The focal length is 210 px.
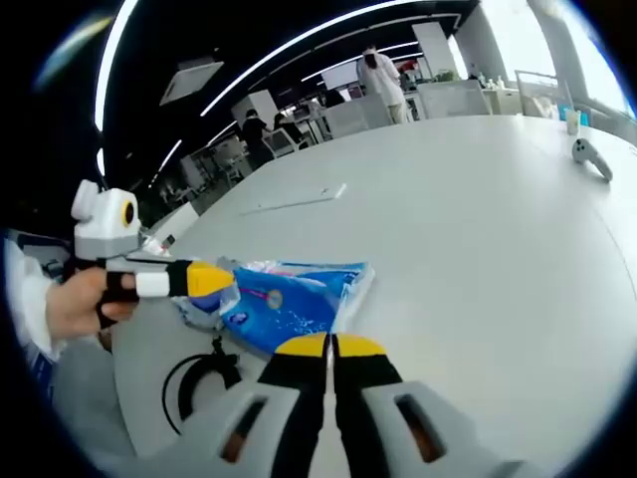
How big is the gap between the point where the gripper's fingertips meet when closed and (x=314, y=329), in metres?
0.048

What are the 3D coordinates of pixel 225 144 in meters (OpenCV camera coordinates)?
(-2.764, -2.630, 4.741)

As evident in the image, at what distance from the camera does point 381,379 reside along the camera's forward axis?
63mm

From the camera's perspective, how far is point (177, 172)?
457.3 centimetres

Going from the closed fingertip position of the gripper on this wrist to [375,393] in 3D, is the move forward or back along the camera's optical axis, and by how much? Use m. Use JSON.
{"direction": "back", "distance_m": 0.073}

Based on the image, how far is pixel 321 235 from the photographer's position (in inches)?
11.73

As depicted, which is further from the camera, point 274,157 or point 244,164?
point 244,164

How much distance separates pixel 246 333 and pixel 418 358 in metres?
0.157

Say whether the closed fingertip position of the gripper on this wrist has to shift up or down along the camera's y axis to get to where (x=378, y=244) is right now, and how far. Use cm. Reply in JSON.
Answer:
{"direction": "up", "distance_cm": 5.2}

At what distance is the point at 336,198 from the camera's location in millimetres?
374

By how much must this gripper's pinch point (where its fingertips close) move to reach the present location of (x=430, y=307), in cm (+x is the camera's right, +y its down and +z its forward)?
(7.3, -0.2, 2.3)

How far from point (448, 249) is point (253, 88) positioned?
6.317 metres

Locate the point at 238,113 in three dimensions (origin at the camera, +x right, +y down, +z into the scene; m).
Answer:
(-2.587, -3.746, 4.828)

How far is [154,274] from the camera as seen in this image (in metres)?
0.129

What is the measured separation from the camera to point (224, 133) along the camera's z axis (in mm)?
5078

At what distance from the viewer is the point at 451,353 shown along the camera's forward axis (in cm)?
11.4

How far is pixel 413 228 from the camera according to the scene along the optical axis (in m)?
0.231

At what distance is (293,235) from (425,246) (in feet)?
0.667

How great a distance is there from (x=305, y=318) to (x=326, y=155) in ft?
2.018

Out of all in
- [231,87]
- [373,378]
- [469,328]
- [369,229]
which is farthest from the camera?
[231,87]

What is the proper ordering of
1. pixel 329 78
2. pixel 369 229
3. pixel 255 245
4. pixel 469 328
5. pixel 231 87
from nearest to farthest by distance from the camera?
pixel 469 328, pixel 369 229, pixel 255 245, pixel 329 78, pixel 231 87

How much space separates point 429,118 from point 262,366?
54.00 inches

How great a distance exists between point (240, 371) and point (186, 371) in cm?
8.1

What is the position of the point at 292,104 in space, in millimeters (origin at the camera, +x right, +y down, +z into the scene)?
(-604, -2361, 2981)

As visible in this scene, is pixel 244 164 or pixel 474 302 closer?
pixel 474 302

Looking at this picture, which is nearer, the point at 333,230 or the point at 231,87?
the point at 333,230

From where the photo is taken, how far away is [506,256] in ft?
0.476
